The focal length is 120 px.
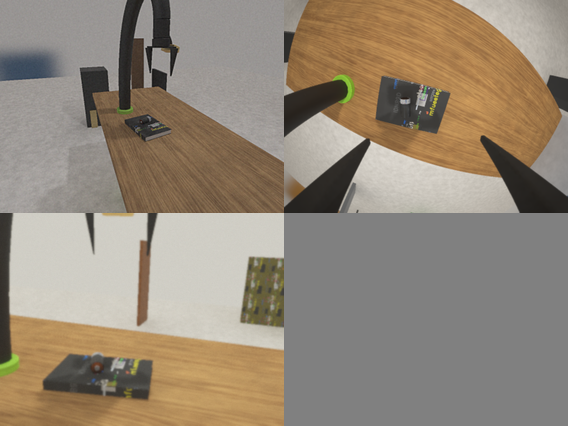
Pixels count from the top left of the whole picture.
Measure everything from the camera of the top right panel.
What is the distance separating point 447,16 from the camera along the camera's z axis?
264 millimetres

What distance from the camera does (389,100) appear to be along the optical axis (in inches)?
12.43

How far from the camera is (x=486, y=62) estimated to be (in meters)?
0.309

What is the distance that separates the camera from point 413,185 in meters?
1.331

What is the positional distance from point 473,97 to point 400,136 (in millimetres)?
267

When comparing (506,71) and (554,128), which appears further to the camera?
(554,128)

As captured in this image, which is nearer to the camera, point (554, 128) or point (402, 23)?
point (402, 23)

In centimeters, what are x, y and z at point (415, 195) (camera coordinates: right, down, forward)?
(-16.2, 133.6, 142.5)

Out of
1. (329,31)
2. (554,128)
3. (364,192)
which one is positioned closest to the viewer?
(329,31)

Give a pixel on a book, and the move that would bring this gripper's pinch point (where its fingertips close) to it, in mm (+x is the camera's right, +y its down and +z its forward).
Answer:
(421, 104), offset (-12, -36, 223)

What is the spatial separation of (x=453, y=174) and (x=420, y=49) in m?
1.439

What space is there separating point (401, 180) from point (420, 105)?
1387 millimetres

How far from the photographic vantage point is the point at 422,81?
1.057 ft

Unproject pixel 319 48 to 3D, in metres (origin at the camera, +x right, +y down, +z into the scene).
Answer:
(-0.380, -0.206, 0.262)

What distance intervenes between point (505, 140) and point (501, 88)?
9.07 inches

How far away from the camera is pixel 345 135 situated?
1059 millimetres

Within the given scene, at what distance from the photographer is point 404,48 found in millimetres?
291

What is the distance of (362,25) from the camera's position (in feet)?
0.848
